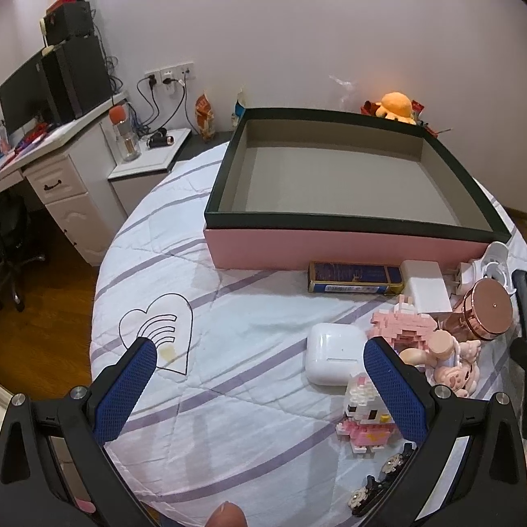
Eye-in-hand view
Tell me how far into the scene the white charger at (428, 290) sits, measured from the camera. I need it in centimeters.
Looks like 16.4 cm.

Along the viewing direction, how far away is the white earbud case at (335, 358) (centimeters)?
Depth: 14.2 cm.

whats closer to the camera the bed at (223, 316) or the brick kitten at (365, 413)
The brick kitten, I think.

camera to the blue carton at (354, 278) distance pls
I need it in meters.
Somewhere near 0.183 m.

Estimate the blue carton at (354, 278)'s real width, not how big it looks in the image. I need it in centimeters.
I'd say 2.4 cm.

